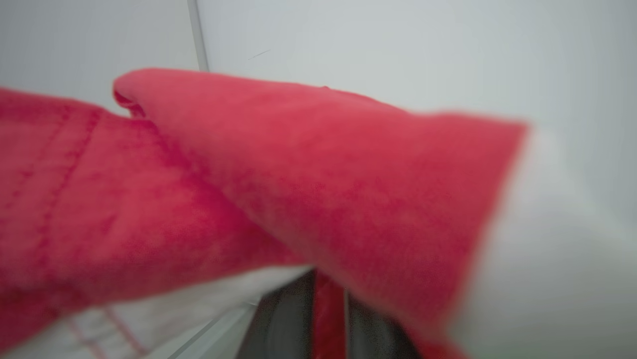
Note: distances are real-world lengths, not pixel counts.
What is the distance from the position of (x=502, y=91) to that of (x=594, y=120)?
0.465 ft

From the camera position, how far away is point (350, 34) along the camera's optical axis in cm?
50.7

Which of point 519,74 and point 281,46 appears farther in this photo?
point 281,46

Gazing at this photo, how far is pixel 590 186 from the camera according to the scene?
0.39m

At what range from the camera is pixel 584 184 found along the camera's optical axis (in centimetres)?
38.7

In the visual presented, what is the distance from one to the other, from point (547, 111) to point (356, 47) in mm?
360

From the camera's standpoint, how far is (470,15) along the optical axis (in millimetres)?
408

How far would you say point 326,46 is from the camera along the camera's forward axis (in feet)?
1.75

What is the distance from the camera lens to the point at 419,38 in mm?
452

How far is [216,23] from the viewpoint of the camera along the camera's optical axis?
653mm

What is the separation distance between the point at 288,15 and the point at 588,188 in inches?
26.31

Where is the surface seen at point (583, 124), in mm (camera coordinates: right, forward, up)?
(424, 375, 84)

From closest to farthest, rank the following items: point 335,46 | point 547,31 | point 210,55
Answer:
point 547,31, point 335,46, point 210,55

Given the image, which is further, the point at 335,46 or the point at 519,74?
the point at 335,46

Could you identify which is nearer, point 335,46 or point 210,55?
point 335,46

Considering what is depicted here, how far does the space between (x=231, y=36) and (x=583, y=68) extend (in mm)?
729

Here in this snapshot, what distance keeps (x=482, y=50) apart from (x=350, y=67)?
0.24 m

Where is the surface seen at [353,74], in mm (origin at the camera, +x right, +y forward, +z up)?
(74, 525, 219)

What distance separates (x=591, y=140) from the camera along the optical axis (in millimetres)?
375

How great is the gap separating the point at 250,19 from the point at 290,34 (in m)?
0.13

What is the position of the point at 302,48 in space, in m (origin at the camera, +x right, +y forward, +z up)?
(-0.039, 0.562, 0.295)

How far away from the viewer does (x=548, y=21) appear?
0.36m

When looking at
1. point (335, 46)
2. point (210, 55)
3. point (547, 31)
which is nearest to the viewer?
point (547, 31)
